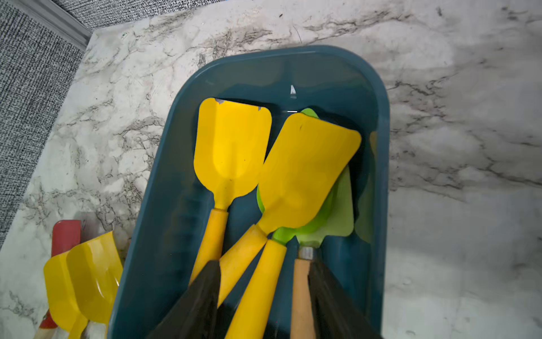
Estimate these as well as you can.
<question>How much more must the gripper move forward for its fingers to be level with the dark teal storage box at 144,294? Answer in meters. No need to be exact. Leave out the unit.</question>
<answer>0.02</answer>
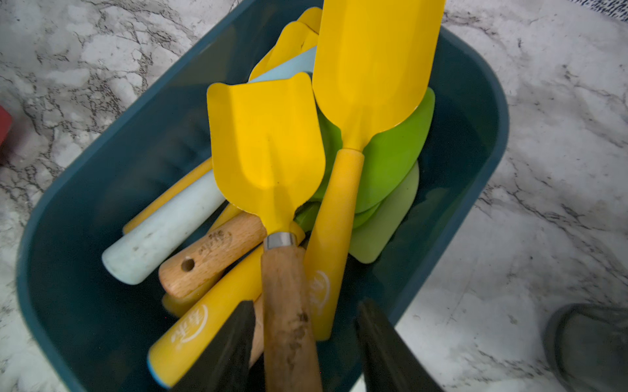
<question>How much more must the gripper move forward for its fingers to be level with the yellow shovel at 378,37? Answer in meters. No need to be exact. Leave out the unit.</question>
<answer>0.09</answer>
